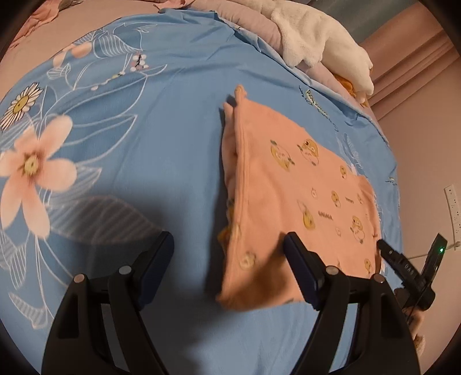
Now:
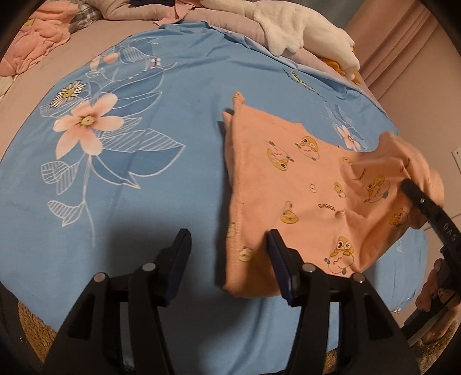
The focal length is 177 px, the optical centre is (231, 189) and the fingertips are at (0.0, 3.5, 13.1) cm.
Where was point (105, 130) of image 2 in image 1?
[51, 190]
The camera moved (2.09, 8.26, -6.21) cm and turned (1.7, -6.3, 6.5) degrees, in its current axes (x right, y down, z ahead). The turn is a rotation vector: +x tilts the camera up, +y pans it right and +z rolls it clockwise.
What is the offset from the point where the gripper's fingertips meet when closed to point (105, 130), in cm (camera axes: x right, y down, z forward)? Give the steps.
In image 1: (51, 190)
Lens distortion: too large to triangulate
Depth ≈ 15.2 cm
Right of the camera ≈ -14.0 cm
Down from the camera ≈ -6.4 cm
Offset = (right, down, depth) - fingertips = (-14.0, -6.4, 15.2) - (0.0, 3.5, 13.1) = (-14.0, -9.9, 2.1) cm
Between the fingers? no
